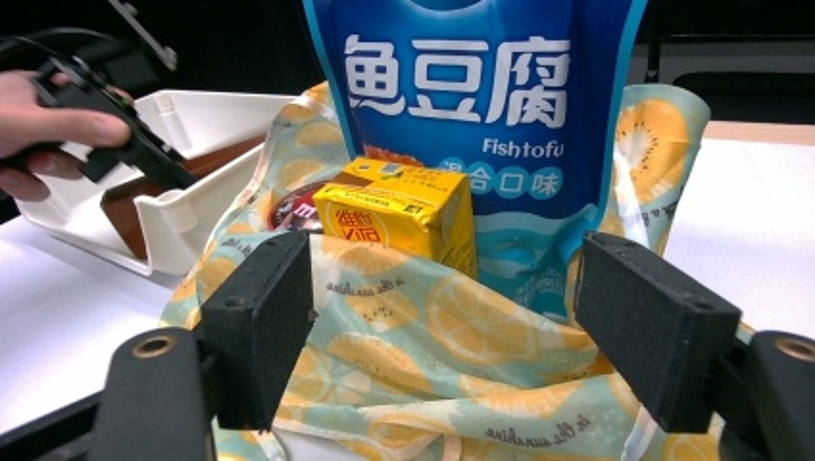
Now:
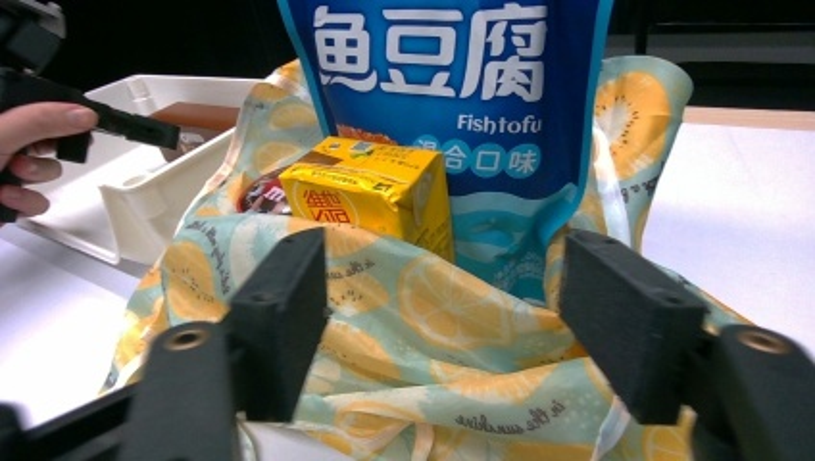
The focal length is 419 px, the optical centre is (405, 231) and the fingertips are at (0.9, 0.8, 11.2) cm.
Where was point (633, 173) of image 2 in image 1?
[653, 198]
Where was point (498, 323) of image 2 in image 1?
[524, 340]
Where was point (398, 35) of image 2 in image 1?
[426, 63]
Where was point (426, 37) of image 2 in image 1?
[453, 66]
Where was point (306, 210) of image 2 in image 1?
[338, 229]
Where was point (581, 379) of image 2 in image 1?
[605, 395]
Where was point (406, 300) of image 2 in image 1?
[434, 316]
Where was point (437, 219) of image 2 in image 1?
[462, 238]
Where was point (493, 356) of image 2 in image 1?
[518, 371]
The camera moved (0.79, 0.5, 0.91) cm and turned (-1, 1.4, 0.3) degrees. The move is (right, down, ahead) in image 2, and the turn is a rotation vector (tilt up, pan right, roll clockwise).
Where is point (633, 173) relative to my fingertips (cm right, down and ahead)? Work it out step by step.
Match in image 1: (653, 198)
Lens distortion: small
With the camera's turn undone = (653, 198) rotated by (1, -1.4, -0.3) degrees = (640, 190)
Shift in y = 190 − 173 = 17 px
Pixels from centre = 190 − 231 = -41 px
Depth = (focal length × move down − pixels from centre × move ahead) ÷ shift = (419 × 0.5 − (-41) × 0.91) ÷ 17 = (209.5 − (-37.31)) ÷ 17 = 246.81 ÷ 17 = 14.5 cm
Right of the camera = (x − centre x) × depth ÷ focal length = (633 − 405) × 14.5 ÷ 419 = 7.9 cm
Down from the camera = (y − centre y) × depth ÷ focal length = (173 − 231) × 14.5 ÷ 419 = -2.0 cm
Offset = (right, down, depth) − fingertips = (7.9, -2.0, 14.5) − (0.9, 0.8, 11.2) = (7.0, -2.8, 3.3) cm
Is that point where the fingertips would close? no
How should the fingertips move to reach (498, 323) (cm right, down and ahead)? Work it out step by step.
Match in image 1: (524, 340)
Lens distortion: small
With the camera's turn undone = (524, 340) rotated by (1, -1.4, -0.3) degrees = (513, 331)
Shift in x = 513 − 498 = 15 px
Pixels from centre = 513 − 405 = 108 px
Depth = (focal length × move right − pixels from centre × move ahead) ÷ shift = (419 × 0.79 − 108 × 0.91) ÷ 15 = (331.01 − 98.28) ÷ 15 = 232.73 ÷ 15 = 15.5 cm
Right of the camera = (x − centre x) × depth ÷ focal length = (498 − 405) × 15.5 ÷ 419 = 3.4 cm
Down from the camera = (y − centre y) × depth ÷ focal length = (323 − 231) × 15.5 ÷ 419 = 3.4 cm
Offset = (right, down, depth) − fingertips = (3.4, 3.4, 15.5) − (0.9, 0.8, 11.2) = (2.5, 2.6, 4.3) cm
Is that point where the fingertips would close? no
